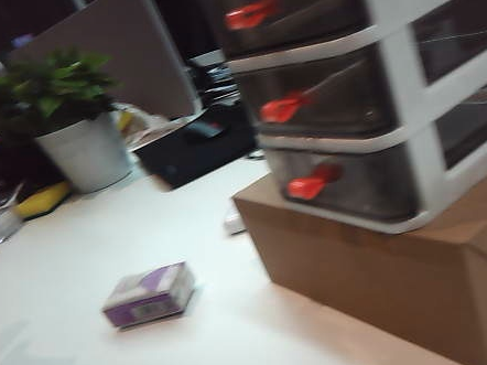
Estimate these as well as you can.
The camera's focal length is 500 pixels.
Could a parallel gripper set to 1 inch close around the purple pack?
=> no
What's the range from the camera to the potted plant (inches)?
=> 36.8 inches
From this vantage point, how far off is the purple pack (inches)?
=> 18.3 inches
